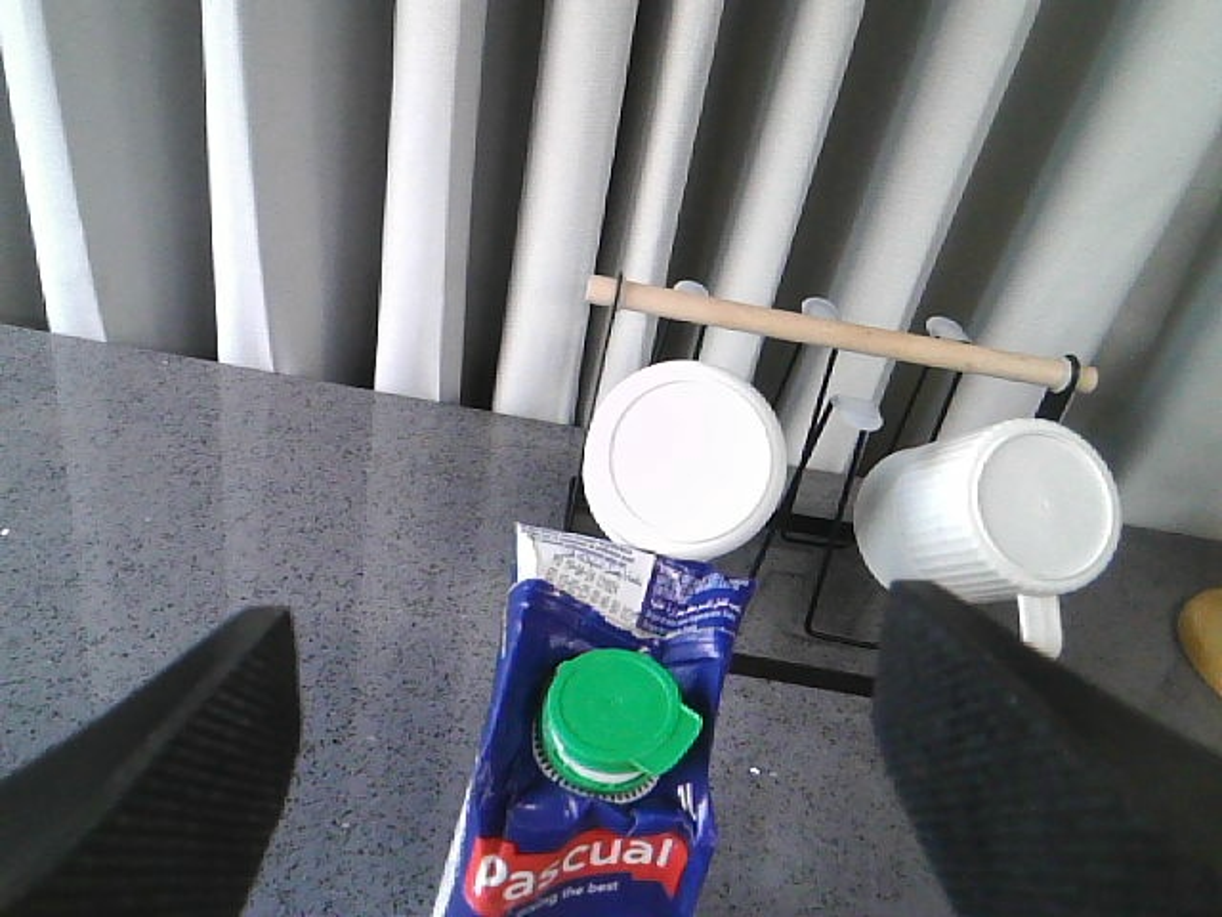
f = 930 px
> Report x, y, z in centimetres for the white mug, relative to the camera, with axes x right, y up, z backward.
[16.1, -4.1, -39.6]
